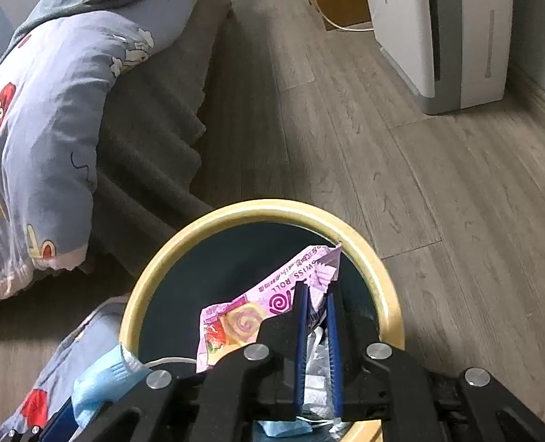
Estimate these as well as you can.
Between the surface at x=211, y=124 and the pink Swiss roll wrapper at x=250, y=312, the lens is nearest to the pink Swiss roll wrapper at x=250, y=312.
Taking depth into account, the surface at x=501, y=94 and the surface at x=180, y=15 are 795 mm apart.
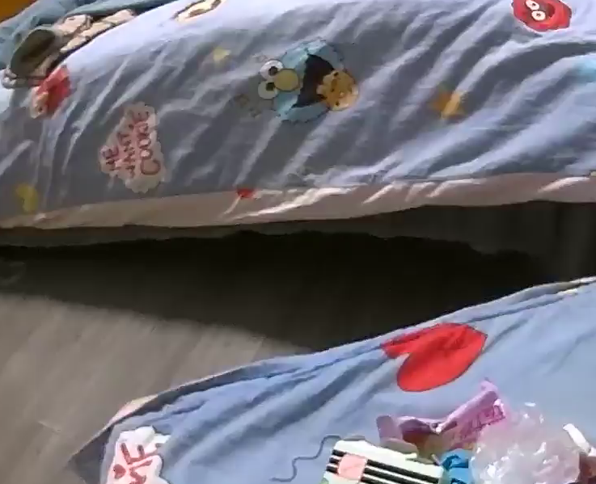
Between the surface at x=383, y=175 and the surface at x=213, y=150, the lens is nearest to the surface at x=383, y=175.
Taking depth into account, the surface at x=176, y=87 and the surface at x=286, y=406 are 576 mm apart.
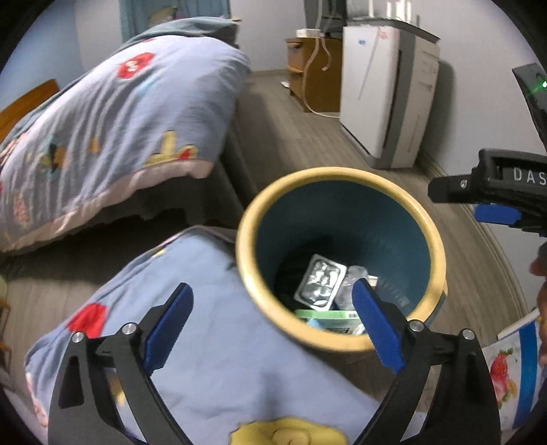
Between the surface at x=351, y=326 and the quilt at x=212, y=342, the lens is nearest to the quilt at x=212, y=342.
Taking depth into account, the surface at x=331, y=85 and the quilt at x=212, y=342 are 1327 mm apart.
